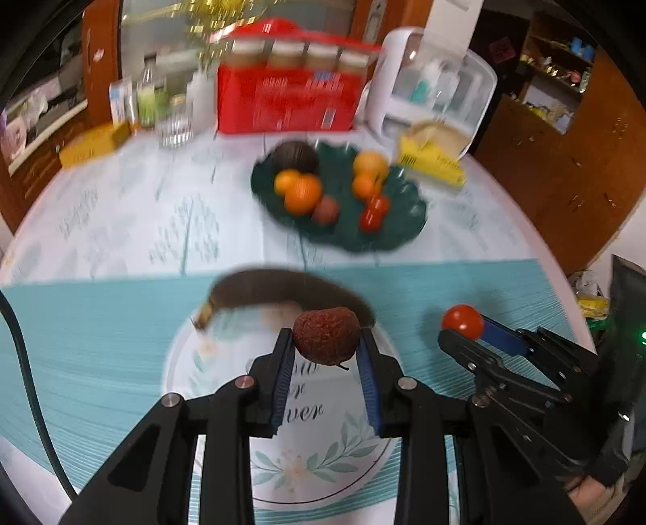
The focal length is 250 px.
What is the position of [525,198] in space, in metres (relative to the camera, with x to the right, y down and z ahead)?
(1.568, -0.579, 1.365)

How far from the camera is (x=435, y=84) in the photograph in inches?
16.26

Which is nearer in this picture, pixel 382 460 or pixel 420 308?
pixel 382 460

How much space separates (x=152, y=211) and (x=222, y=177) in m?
0.115

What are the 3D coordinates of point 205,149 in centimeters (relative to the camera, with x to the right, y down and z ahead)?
(-20.9, -22.3, 37.0)

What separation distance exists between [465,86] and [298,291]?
23.78 inches

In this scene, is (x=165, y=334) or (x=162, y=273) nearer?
(x=165, y=334)

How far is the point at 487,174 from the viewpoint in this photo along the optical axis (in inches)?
21.59

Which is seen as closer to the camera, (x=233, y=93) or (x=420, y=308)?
(x=420, y=308)

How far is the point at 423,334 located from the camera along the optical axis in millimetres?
228

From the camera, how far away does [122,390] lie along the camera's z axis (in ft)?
0.471

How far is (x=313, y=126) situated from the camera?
443 millimetres

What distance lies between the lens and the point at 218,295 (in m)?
0.193

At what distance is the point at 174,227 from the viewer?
0.836ft

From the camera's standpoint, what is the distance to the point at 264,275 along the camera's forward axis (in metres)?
0.202

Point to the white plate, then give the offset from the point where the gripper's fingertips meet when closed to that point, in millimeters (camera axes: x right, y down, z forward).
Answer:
(307, 465), offset (-10, 108, 15)

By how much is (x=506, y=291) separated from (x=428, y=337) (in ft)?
0.580

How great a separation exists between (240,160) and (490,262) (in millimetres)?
427
